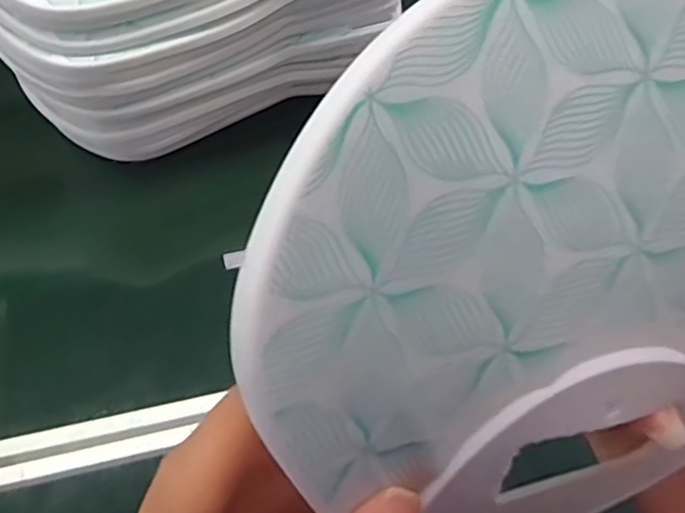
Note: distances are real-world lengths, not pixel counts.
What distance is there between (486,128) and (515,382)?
0.059m

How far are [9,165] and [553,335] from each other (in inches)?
32.75

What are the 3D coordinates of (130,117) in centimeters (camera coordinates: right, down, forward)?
(-13.5, -8.9, 38.1)

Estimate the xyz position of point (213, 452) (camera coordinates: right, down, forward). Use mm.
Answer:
(-27, 39, 134)

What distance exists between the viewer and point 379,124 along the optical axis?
0.118 m

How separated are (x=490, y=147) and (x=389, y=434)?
0.064 metres

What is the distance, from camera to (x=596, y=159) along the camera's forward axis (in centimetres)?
14.0

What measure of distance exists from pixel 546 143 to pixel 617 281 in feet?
0.127

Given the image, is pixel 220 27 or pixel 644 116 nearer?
pixel 644 116

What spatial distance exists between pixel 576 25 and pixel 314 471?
105 millimetres

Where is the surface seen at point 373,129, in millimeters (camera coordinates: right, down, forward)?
(5, -24, 118)

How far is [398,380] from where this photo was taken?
139mm

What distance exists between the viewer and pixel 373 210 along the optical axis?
0.122 meters

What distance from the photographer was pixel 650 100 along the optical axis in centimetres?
14.3

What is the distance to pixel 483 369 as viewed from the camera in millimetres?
149

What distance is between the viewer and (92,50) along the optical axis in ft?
1.030

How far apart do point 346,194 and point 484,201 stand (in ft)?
0.102

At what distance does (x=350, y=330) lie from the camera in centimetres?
12.9

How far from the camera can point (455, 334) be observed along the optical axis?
5.59 inches

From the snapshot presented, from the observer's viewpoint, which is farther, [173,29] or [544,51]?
[173,29]
